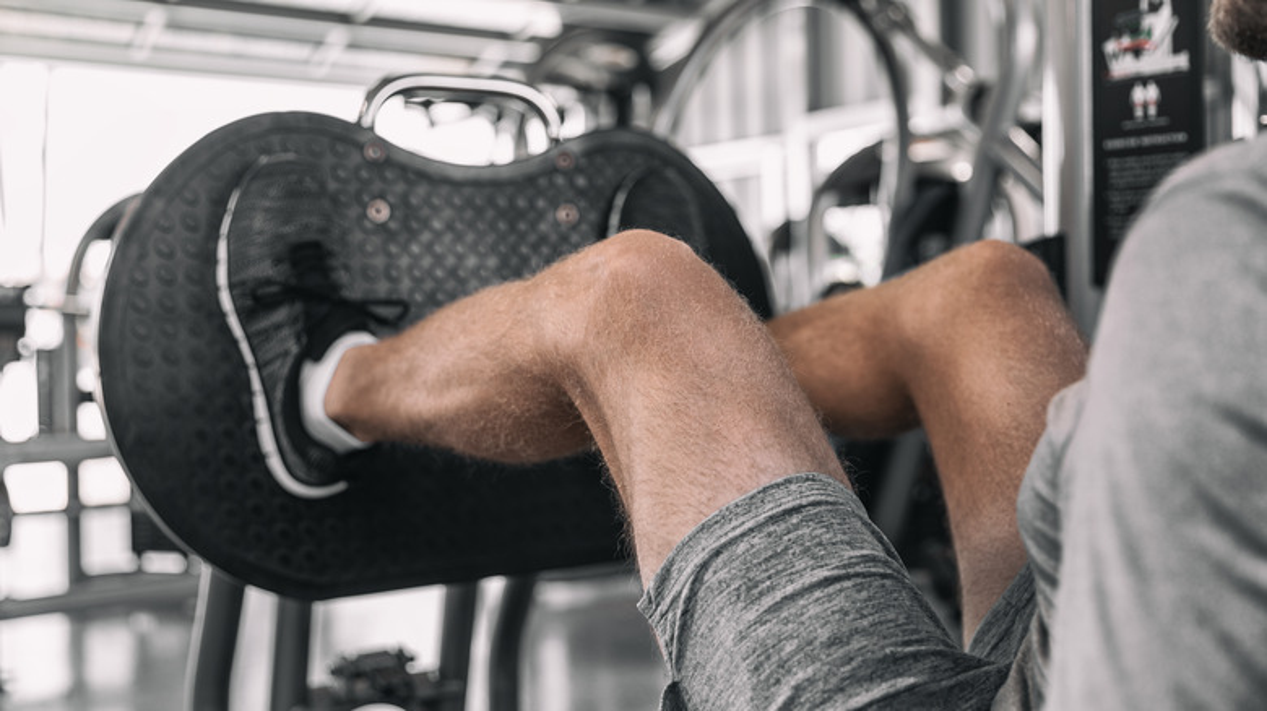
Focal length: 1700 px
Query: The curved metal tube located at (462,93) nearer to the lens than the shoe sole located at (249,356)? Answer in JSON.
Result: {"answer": false}
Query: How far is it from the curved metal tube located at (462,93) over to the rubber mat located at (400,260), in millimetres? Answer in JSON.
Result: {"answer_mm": 268}
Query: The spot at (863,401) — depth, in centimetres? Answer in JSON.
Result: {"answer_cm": 150.3}
